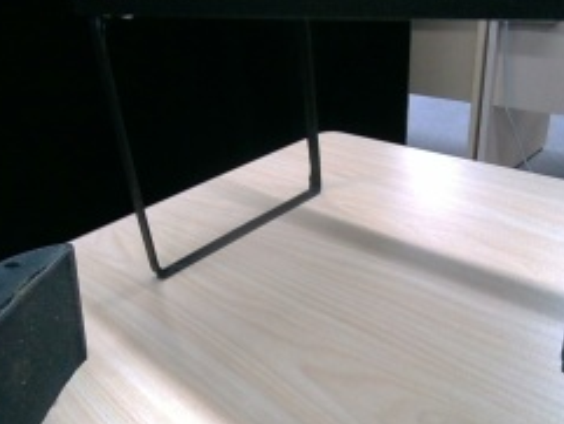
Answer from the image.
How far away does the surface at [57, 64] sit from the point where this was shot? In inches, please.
36.8

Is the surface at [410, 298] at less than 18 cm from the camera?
No.

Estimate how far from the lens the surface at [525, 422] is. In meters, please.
0.265

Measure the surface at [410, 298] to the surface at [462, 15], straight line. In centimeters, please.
23.7

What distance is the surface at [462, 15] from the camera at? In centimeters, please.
16.5

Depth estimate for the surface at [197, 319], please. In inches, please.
14.3

